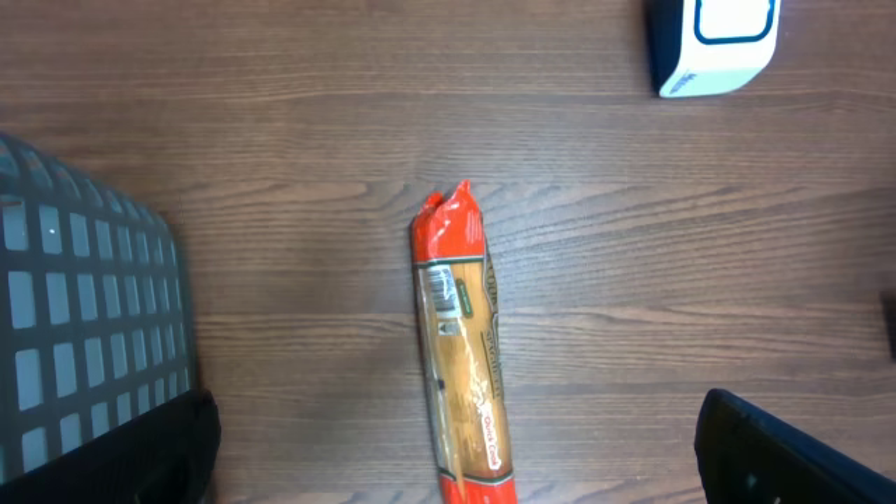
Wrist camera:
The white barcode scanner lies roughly 441 mm from the fingertips.
